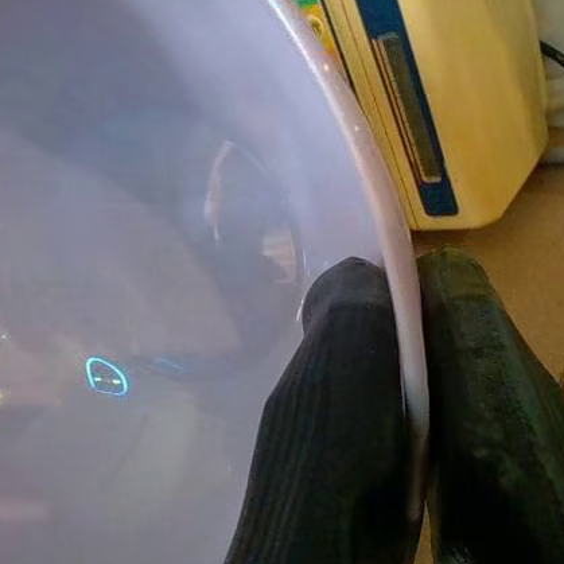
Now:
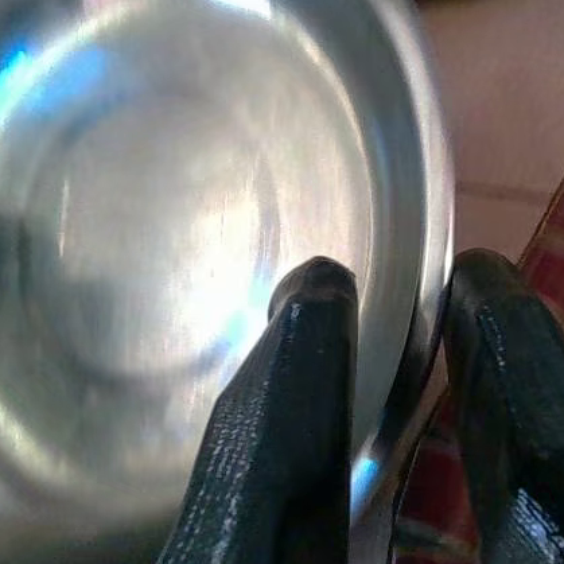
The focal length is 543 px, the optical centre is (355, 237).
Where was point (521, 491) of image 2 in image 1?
on the gripper
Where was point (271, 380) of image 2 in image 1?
on the gripper
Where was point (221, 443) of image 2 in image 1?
on the gripper
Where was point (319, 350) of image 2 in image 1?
on the gripper
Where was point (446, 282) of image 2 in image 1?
on the gripper
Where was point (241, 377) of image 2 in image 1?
on the gripper
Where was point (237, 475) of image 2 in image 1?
on the gripper
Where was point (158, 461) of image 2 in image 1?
out of view
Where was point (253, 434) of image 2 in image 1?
on the gripper
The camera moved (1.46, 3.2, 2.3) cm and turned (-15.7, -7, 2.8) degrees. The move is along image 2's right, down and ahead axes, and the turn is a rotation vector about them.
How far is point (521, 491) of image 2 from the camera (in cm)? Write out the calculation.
Match in image 1: it moves with the camera, so can't triangulate
Depth ≈ 5.8 cm
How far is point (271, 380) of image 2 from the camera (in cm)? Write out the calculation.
Match in image 1: it moves with the camera, so can't triangulate
Depth ≈ 6.4 cm
